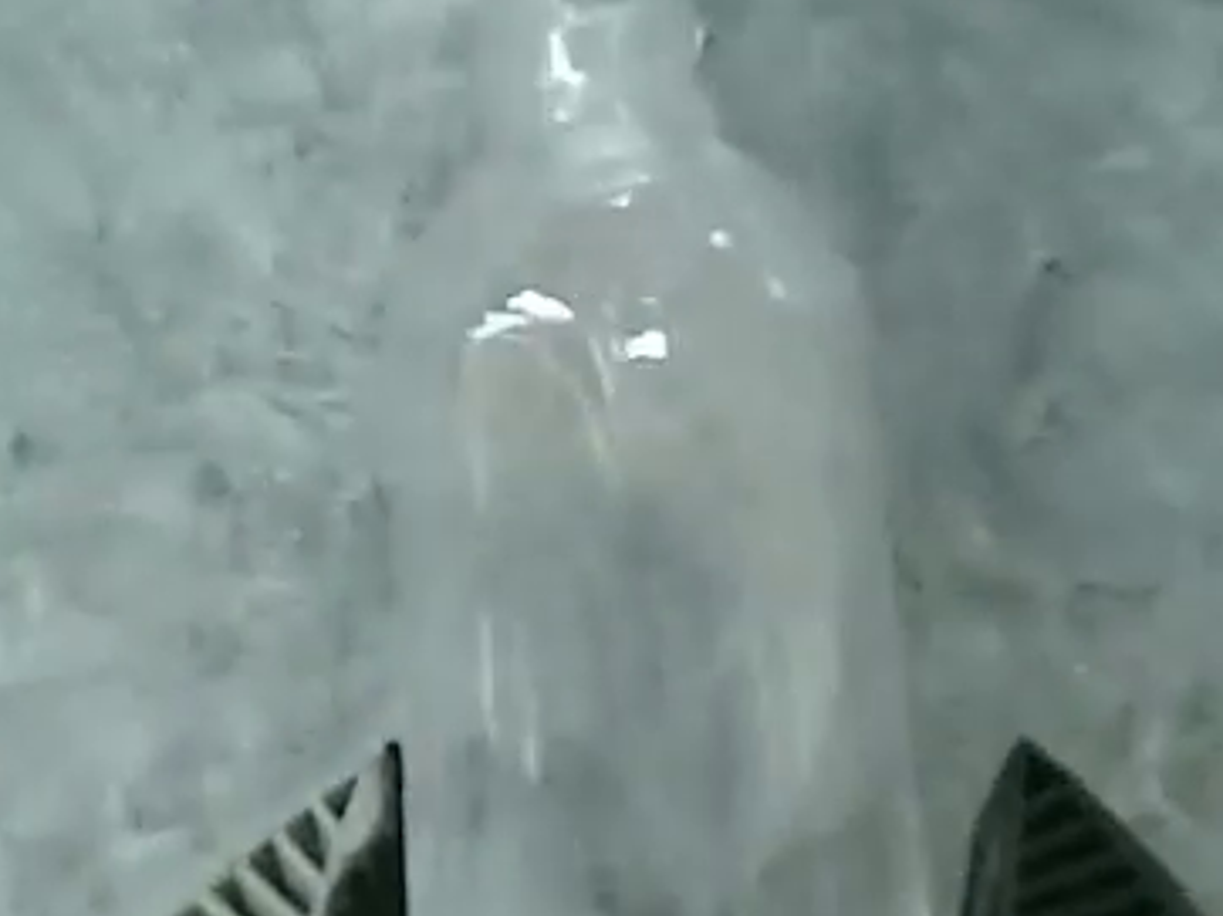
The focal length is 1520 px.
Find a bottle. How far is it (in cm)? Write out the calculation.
Location: (667, 850)
Edge pixels: (403, 733), (899, 672)
Span in pixels = sqrt((899 - 403)**2 + (733 - 672)**2) = 500 px
Actual span ~ 4.6 cm
Depth = focal length * actual span / span in pixels = 1520 * 4.6 / 500 = 14.0 cm
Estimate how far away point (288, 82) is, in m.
0.142
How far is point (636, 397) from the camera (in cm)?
13.7
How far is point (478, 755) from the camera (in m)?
0.137
